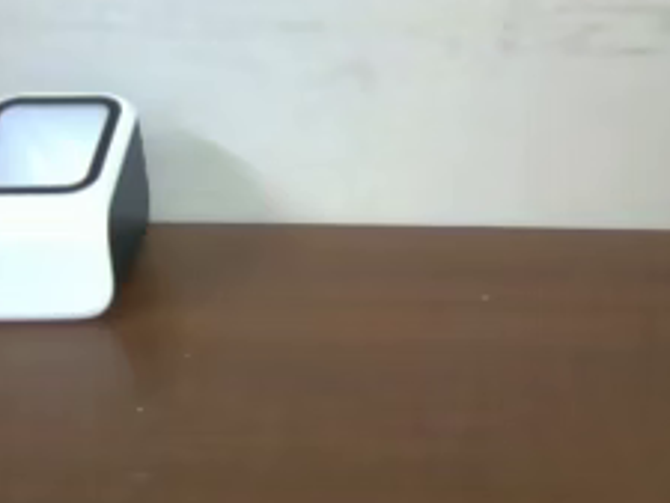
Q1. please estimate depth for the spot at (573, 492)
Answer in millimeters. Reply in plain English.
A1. 376 millimeters from the camera.

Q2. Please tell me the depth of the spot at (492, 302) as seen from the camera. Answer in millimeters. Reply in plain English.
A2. It's about 534 millimeters away.

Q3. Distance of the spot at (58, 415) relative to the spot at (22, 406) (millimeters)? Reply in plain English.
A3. Approximately 21 millimeters.

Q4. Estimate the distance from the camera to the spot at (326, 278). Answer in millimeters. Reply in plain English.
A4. Roughly 574 millimeters.

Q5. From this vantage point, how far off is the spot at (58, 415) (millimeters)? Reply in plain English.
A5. Looks like 458 millimeters.

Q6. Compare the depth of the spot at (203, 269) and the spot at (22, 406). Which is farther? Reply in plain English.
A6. The spot at (203, 269), by depth.

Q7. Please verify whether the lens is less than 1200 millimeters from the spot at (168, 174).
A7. Yes.

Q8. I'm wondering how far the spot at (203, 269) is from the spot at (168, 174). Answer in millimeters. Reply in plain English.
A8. About 89 millimeters.

